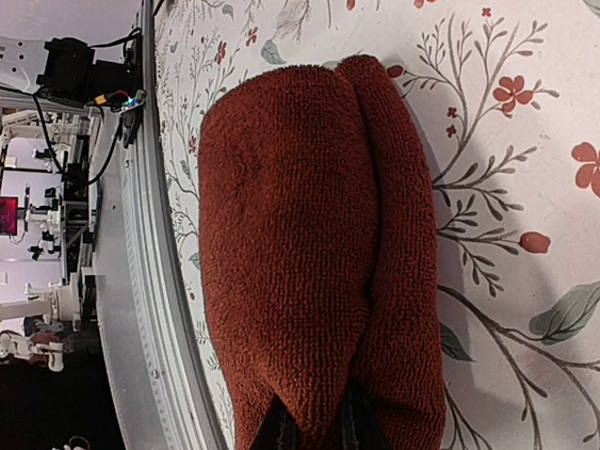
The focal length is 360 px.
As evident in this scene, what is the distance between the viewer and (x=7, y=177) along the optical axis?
3006 mm

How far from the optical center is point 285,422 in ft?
0.231

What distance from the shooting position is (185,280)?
11.29 inches

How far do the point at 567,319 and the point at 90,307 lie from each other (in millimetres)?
1017

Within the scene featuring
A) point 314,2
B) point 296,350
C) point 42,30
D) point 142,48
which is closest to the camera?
point 296,350

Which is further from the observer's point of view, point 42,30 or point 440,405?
point 42,30

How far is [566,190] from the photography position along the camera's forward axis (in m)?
0.083

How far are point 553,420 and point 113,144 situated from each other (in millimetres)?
641

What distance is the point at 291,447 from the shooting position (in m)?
0.064

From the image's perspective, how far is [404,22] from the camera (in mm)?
126

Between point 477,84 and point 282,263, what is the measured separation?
8.6 cm

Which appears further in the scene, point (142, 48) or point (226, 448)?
point (142, 48)

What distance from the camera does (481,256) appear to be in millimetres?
104

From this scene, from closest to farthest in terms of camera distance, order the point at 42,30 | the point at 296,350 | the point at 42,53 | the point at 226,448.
the point at 296,350 < the point at 226,448 < the point at 42,53 < the point at 42,30

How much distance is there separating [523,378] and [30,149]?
4496 mm

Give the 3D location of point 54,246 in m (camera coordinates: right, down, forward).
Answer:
(-2.558, 0.244, 3.198)

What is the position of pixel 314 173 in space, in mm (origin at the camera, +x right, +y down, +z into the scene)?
(4, -13, 90)

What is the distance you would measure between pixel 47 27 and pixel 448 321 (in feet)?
2.558

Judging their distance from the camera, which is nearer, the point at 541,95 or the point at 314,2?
the point at 541,95

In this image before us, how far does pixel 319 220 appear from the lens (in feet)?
0.281

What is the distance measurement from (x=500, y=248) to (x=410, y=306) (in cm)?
3.8

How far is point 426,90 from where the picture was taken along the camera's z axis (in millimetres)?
120

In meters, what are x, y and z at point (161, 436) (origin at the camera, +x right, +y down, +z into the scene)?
(-0.171, 0.259, 0.373)
